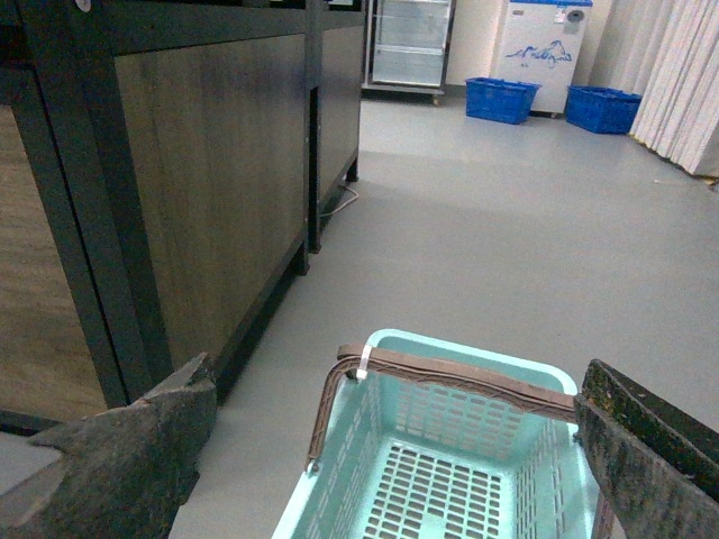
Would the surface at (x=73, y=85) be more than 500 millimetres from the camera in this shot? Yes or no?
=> No.
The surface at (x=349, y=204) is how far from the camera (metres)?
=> 1.623 metres.
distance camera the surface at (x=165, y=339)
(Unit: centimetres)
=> 53.3 centimetres.
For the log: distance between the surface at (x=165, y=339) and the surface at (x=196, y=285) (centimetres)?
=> 8.8 centimetres.
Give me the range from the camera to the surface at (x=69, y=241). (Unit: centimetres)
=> 44.6 centimetres.
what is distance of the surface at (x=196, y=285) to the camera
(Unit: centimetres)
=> 59.2 centimetres.
